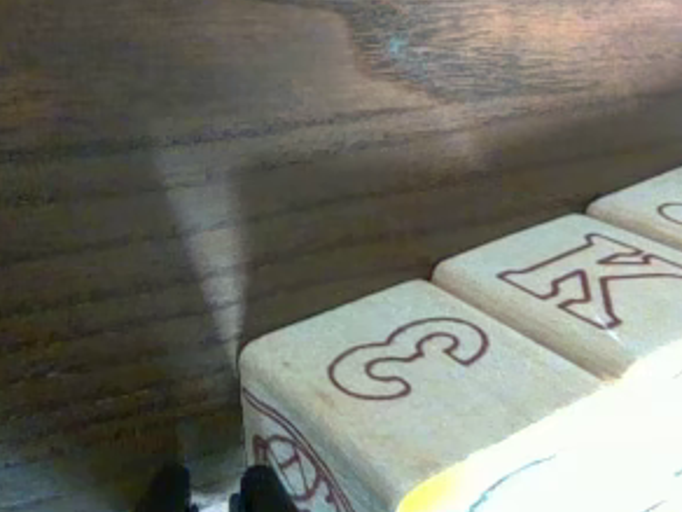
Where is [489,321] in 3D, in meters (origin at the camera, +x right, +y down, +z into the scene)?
(0.017, 0.008, 0.097)

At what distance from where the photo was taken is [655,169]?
132 mm

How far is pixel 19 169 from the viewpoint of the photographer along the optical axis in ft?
0.228

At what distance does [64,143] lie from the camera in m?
0.071

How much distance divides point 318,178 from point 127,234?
0.081 feet

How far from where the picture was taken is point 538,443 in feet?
0.269

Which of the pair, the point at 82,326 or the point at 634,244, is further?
the point at 634,244

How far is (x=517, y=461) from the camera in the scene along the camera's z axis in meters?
0.081

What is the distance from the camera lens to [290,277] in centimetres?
9.5

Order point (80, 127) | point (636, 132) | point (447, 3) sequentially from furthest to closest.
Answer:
point (636, 132) → point (447, 3) → point (80, 127)

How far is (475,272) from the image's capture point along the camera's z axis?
105 millimetres

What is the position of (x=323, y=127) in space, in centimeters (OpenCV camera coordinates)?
(-0.2, -1.5, 8.9)

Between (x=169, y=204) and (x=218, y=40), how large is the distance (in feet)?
0.059

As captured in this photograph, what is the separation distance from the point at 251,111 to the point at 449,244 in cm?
3.9

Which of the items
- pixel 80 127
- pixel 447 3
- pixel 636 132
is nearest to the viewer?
pixel 80 127

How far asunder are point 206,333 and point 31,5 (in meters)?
0.042

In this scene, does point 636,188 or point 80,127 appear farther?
point 636,188

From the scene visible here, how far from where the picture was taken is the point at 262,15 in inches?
3.13

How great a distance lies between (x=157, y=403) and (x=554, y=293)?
51mm

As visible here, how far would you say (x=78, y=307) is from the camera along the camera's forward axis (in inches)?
3.09

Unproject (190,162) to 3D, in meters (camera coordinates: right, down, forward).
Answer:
(-0.016, -0.010, 0.081)

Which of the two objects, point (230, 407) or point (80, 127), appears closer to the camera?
point (80, 127)
